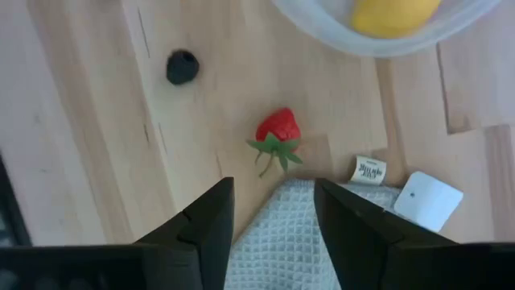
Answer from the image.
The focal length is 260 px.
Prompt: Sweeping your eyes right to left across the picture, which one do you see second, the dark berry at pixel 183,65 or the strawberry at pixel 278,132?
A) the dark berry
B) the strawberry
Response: A)

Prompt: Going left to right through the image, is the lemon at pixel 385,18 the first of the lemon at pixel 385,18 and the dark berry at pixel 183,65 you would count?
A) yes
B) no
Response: B)

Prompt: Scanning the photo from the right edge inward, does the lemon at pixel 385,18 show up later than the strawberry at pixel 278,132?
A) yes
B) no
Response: B)

